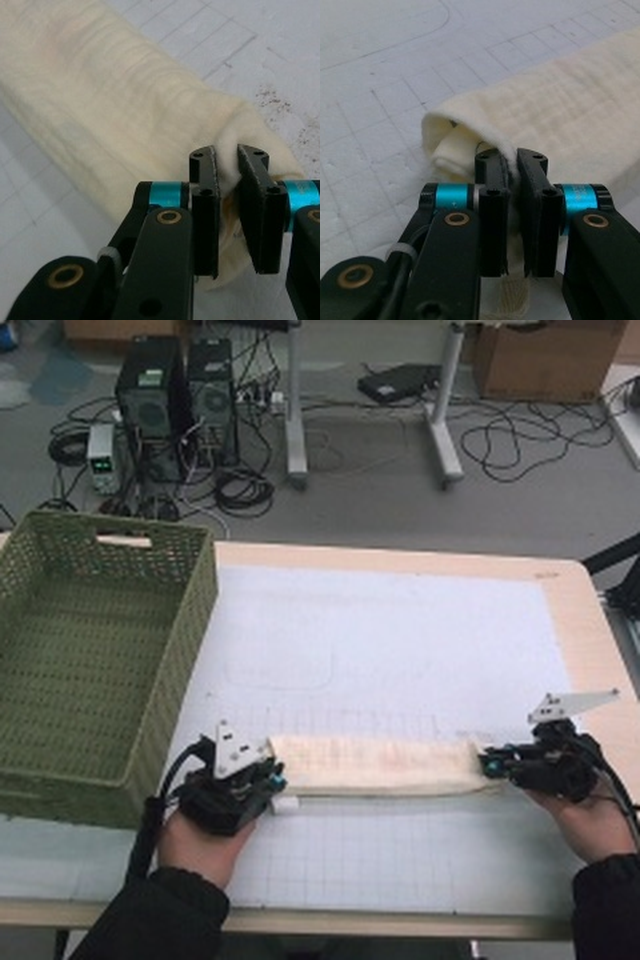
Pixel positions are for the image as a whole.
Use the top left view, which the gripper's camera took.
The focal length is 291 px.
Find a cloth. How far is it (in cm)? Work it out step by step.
Location: (87, 100)
Opposite edges: (47, 152), (159, 51)
Size in the image = √((159 − 47)² + (152 − 51)²) = 151 px
True size ≈ 7.1 cm
Distance from the camera = focal length × true size ÷ size in the image = 291 × 7.1 ÷ 151 = 13.7 cm
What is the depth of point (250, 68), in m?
0.144
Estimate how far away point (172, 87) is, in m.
0.120
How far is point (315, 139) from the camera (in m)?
0.122
